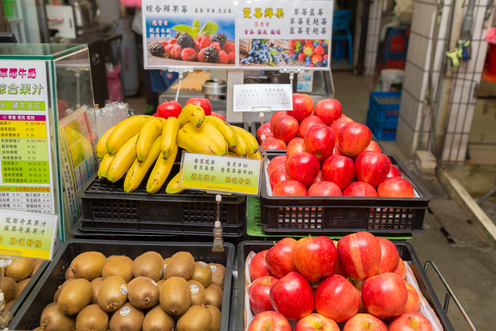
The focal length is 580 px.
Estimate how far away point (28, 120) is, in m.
1.138
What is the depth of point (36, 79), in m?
1.127
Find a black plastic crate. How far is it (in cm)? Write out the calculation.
Pixel: (116, 248)
Opposite edges: (36, 284), (234, 253)
Apparent size = sqrt((234 - 36)**2 + (284 - 253)**2) = 200 px
Real size ~ 38.4 cm
Distance from the camera = focal length * real size / apparent size = 580 * 38.4 / 200 = 111.4 cm
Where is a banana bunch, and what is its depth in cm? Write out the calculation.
Pixel: (165, 144)
Opposite edges: (101, 158), (249, 133)
Apparent size = sqrt((249 - 101)**2 + (158 - 133)**2) = 150 px
Real size ~ 31.1 cm
Distance from the camera = focal length * real size / apparent size = 580 * 31.1 / 150 = 120.3 cm
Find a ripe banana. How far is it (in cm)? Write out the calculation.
Pixel: (142, 167)
Opposite edges: (125, 191), (161, 135)
Apparent size = sqrt((161 - 125)**2 + (191 - 135)**2) = 67 px
Real size ~ 13.8 cm
Distance from the camera = focal length * real size / apparent size = 580 * 13.8 / 67 = 119.5 cm
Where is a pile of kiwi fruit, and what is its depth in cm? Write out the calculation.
Pixel: (18, 278)
Opposite edges: (5, 308), (30, 259)
Apparent size = sqrt((30 - 5)**2 + (308 - 259)**2) = 55 px
Real size ~ 10.1 cm
Distance from the camera = focal length * real size / apparent size = 580 * 10.1 / 55 = 106.5 cm
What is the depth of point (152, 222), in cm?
118.3
